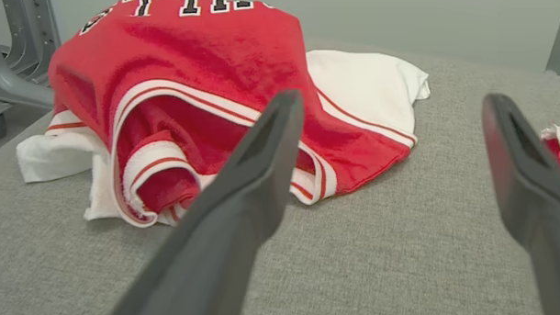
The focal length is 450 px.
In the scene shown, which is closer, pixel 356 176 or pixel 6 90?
pixel 356 176

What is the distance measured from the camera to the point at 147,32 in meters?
0.295

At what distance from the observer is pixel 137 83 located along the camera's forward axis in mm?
269

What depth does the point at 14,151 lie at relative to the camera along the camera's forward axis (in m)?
0.367

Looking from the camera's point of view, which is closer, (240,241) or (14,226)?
(240,241)

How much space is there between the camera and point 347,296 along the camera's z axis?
23.8 cm

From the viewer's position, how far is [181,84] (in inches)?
11.03

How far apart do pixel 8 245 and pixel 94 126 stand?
7.5 cm

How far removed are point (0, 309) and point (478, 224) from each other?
0.821 ft

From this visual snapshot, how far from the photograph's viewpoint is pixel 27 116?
3.109 ft

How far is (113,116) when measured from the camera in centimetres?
26.7

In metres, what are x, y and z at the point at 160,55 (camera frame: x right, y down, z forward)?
(-0.071, -0.062, 0.283)

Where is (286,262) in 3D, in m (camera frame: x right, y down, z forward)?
(0.005, 0.055, 0.255)

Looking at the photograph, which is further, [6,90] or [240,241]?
[6,90]

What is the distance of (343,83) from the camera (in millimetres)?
361

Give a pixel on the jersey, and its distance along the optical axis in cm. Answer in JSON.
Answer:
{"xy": [194, 69], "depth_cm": 29.8}

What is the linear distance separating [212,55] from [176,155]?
0.073 meters

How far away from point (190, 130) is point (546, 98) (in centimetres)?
31.4
